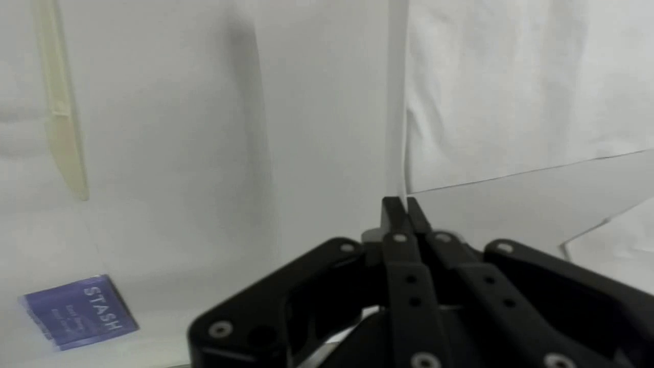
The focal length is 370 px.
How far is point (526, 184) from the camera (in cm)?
31.3
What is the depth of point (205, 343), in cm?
8.1
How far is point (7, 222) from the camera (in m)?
0.29
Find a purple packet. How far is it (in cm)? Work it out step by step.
Location: (78, 312)
Opposite edges: (37, 325), (125, 302)
Size in the image = √((125 − 37)² + (325 − 302)²) = 91 px
Actual size ≈ 8.2 cm
Depth = focal length × actual size / size in the image = 370 × 8.2 / 91 = 33.3 cm
